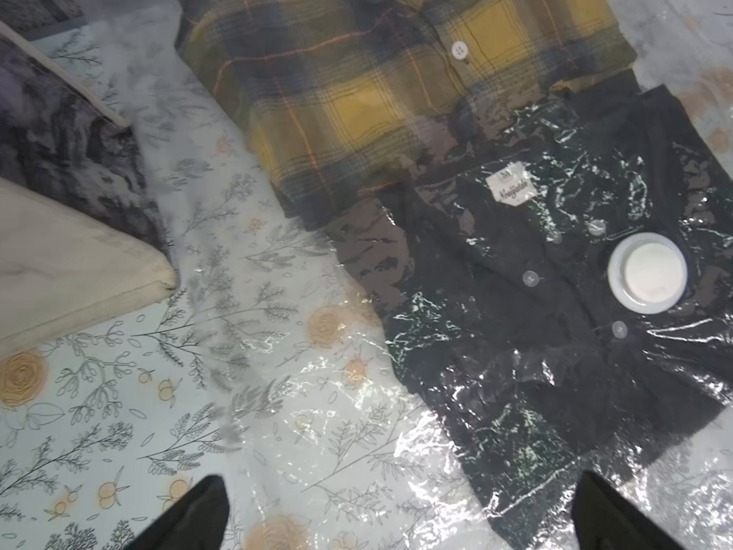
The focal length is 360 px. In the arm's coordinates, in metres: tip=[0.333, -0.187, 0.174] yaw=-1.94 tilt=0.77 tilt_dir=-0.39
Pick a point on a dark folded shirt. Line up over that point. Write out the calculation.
Dark folded shirt: at (567, 368)
Where the gripper would land: (390, 439)
Gap right in the picture: about 0.119 m
Gap up in the picture: about 0.042 m
Picture right, in the arm's axes = (cos(yaw), sin(yaw)) = (cos(-1.94), sin(-1.94)) = (-0.361, -0.933)
Picture up, in the arm's axes = (-sin(yaw), cos(yaw)) = (0.933, -0.361)
Move = gap right * picture right + gap up * picture up = 0.119 * (-0.361, -0.933) + 0.042 * (0.933, -0.361) = (-0.004, -0.126) m
New position = tip + move = (0.333, -0.187) + (-0.004, -0.126) = (0.329, -0.313) m
Distance to move = sqrt((-0.004)^2 + (-0.126)^2) = 0.126 m
Already lined up (within 0.02 m)? 0.126 >= 0.02, so no
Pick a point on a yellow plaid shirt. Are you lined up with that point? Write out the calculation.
Yellow plaid shirt: at (375, 84)
Where the gripper would land: (390, 439)
Gap right in the picture: about -0.010 m
Gap up in the picture: about 0.226 m
Picture right, in the arm's axes = (cos(yaw), sin(yaw)) = (cos(-1.94), sin(-1.94)) = (-0.361, -0.933)
Picture up, in the arm's axes = (-sin(yaw), cos(yaw)) = (0.933, -0.361)
Move = gap right * picture right + gap up * picture up = -0.010 * (-0.361, -0.933) + 0.226 * (0.933, -0.361) = (0.214, -0.072) m
New position = tip + move = (0.333, -0.187) + (0.214, -0.072) = (0.547, -0.259) m
Distance to move = sqrt(0.214^2 + (-0.072)^2) = 0.226 m
Lined up (within 0.02 m)? 0.226 >= 0.02, so no
